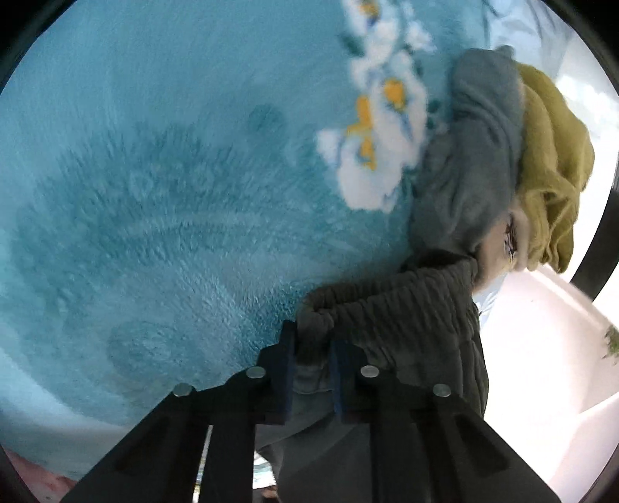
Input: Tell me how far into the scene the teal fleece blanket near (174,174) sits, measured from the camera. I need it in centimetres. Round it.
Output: 7 centimetres
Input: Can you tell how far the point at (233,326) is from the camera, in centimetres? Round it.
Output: 11 centimetres
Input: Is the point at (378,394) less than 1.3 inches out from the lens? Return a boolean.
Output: false
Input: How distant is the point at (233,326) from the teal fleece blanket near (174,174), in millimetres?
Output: 78 millimetres
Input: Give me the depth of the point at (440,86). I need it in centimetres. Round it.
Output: 12 centimetres
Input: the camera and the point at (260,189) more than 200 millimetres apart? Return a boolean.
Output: false
